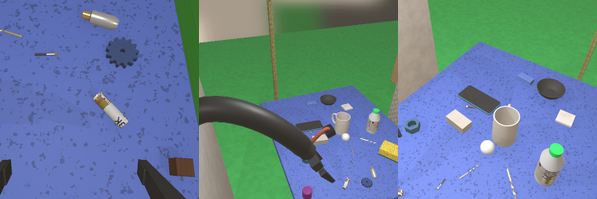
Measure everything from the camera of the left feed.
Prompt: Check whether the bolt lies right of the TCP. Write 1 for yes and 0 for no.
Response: 0

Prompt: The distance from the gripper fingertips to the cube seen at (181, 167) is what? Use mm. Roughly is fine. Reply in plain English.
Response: The cube seen at (181, 167) is located 128 mm from the end effector's fingertips.

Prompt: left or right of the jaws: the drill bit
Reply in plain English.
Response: Compared with the jaws, the drill bit is off to the left.

